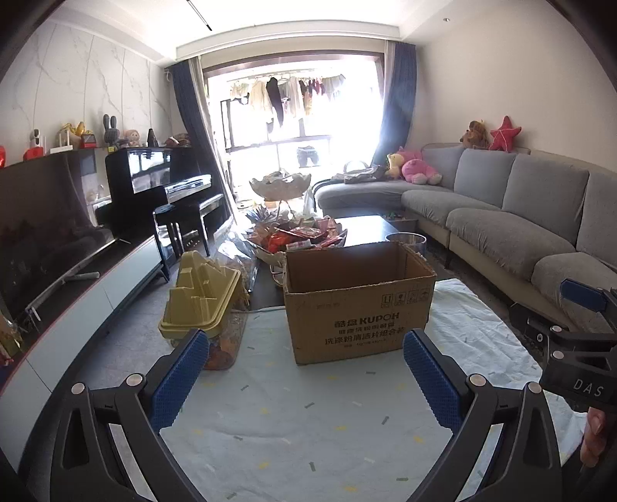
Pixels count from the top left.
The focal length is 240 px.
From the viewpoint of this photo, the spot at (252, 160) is 157 in away.
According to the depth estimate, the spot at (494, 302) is 39 in from the camera.
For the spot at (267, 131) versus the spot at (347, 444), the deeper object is the spot at (267, 131).
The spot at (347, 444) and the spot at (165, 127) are 127 in apart.
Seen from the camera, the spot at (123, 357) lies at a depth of 36 in.
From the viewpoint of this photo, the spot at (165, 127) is 86 in away.
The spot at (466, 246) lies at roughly 44 in from the camera.
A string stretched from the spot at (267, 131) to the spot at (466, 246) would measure 140 in.
